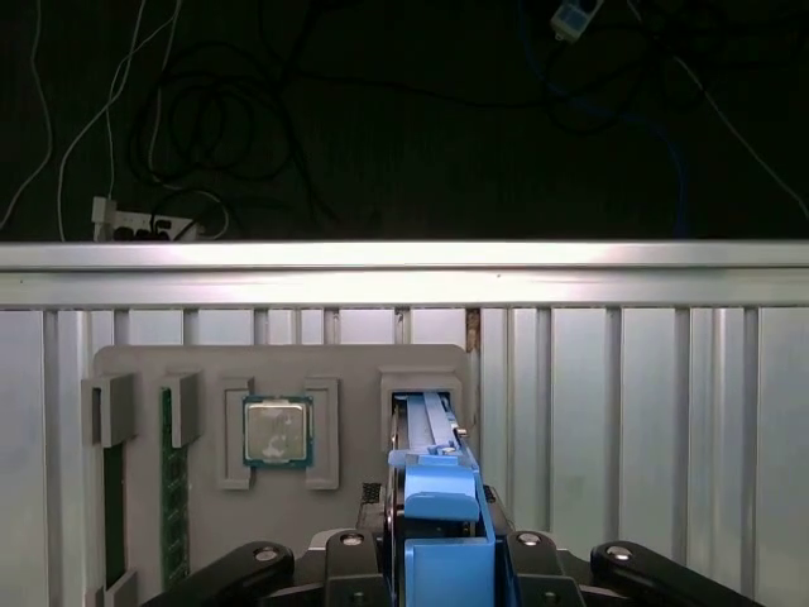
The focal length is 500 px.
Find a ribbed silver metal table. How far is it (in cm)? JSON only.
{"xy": [632, 419], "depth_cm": 28.5}
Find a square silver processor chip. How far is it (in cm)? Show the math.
Pixel: (276, 434)
Endpoints: (243, 431), (312, 431)
Size in pixels = 312 - 243 = 69 px
Actual size ≈ 3.7 cm
Distance = focal length * actual size / size in pixels = 500 * 3.7 / 69 = 26.8 cm
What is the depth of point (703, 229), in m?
1.12
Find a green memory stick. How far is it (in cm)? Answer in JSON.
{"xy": [172, 486], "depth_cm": 25.7}
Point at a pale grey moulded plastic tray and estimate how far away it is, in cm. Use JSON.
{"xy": [343, 372], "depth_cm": 27.3}
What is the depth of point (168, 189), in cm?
110.6
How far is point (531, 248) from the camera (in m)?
0.28
